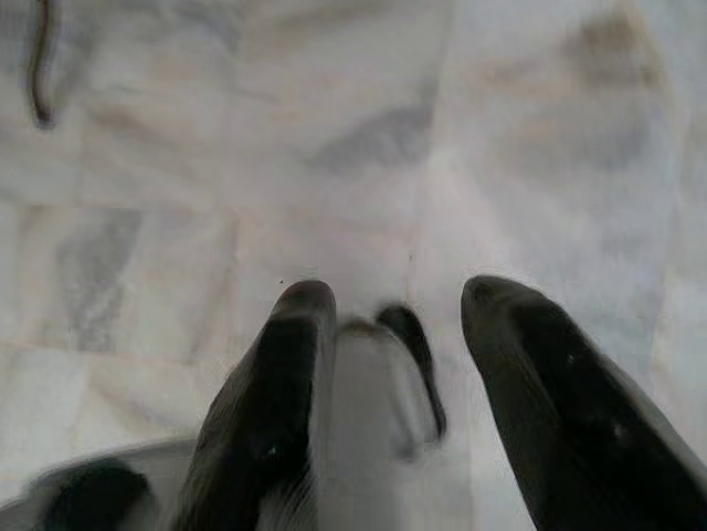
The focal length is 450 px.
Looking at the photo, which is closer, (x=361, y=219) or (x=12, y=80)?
(x=361, y=219)

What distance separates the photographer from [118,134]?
2.667 feet

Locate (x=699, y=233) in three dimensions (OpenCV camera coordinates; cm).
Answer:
(44.3, -3.7, 55.9)

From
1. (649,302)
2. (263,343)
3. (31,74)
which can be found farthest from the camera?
(31,74)

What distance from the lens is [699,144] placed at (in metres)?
0.563

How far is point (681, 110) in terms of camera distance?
1.866ft

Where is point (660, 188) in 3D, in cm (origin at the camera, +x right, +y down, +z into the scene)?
(40.0, -9.6, 57.1)

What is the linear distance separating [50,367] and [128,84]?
53.2 centimetres

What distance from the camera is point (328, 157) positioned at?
0.669 m

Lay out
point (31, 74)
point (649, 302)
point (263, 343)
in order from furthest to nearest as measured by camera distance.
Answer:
point (31, 74)
point (649, 302)
point (263, 343)

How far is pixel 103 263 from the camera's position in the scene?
77.3cm

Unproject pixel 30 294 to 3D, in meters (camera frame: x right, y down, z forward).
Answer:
(-0.590, 0.059, 0.811)

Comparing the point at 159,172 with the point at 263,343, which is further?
the point at 159,172

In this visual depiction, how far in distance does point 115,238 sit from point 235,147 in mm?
271

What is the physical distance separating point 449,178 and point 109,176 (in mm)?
604

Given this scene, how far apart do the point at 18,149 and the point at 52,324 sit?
355 mm

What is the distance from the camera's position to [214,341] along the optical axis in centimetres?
69.9

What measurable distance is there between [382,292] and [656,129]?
42.0 centimetres

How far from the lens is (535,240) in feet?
1.972

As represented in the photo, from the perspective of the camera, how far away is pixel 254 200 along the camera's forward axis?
0.699 meters

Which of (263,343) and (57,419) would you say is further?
(57,419)

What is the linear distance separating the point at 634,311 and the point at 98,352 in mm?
826

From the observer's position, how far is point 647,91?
0.578m
